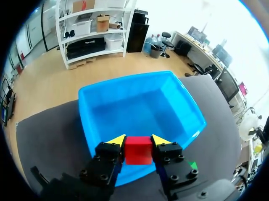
I need to know: is the red cube at (138, 151) nearer the camera than pixel (203, 113) is? True or false? True.
Say the depth of pixel (120, 140). 3.7 in.
What is the depth separation between pixel (116, 132) and pixel (106, 43), the farther of the two? 40.8 in.
Determine whether pixel (85, 112) is located at a distance greater than 3.5 in from the camera. True or false? True.
